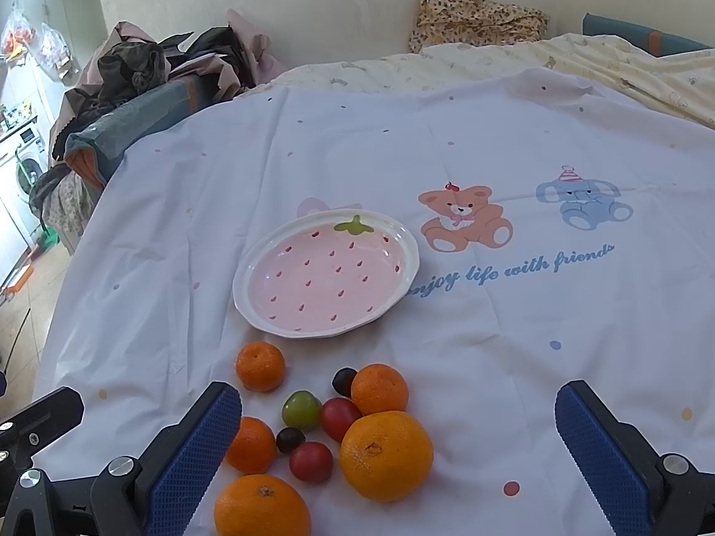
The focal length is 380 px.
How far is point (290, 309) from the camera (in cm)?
38.6
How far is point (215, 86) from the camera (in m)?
0.864
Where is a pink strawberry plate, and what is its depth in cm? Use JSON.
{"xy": [328, 273], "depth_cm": 42.3}
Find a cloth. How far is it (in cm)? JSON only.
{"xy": [452, 16], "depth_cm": 133.0}
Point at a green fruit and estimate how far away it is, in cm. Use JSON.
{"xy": [301, 410], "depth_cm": 27.6}
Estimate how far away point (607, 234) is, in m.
0.390
